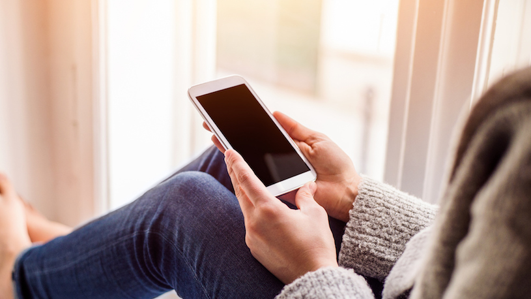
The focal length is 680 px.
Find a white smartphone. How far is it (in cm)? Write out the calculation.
Position in the image: (251, 132)
Opposite edges: (204, 83), (302, 185)
Size in the image = √((302 − 204)² + (185 − 83)²) = 141 px
True size ≈ 14.5 cm
Depth = focal length × true size / size in the image = 680 × 14.5 / 141 = 69.9 cm
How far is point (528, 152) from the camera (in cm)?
37.4
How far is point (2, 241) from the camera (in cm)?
87.4
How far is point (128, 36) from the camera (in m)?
0.964
